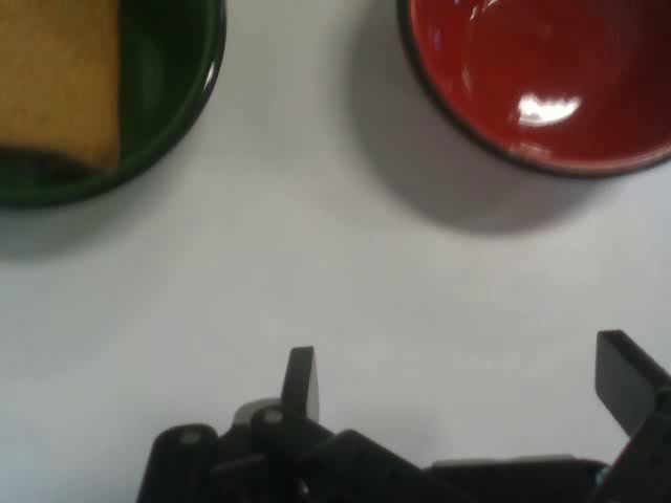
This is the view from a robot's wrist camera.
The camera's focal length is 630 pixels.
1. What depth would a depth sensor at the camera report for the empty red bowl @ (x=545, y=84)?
34.6cm.
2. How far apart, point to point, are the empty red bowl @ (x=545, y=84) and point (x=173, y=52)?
20.0cm.
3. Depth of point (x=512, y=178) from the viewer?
34.8cm.
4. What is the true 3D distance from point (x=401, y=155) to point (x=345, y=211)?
4.4cm.
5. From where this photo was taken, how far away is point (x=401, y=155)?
34.7cm.
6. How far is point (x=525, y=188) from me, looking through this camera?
34.8cm.
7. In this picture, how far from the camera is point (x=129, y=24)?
34.4cm.
